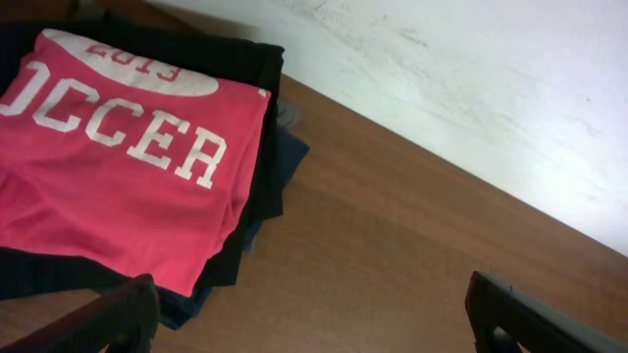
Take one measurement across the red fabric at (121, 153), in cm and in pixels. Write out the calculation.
True size ≈ 18.6 cm
Edge pixels: (94, 259), (147, 59)
Apparent size = √((147 − 94)² + (259 − 59)²) = 207 px
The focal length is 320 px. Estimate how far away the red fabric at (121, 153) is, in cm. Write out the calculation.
Distance from the camera = focal length × true size / apparent size = 320 × 18.6 / 207 = 28.8 cm
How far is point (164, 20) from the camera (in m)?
0.424
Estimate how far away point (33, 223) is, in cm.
26.0
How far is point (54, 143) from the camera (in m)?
0.249
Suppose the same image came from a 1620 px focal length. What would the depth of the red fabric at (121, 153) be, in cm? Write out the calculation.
Distance from the camera = focal length × true size / apparent size = 1620 × 18.6 / 207 = 145.6 cm
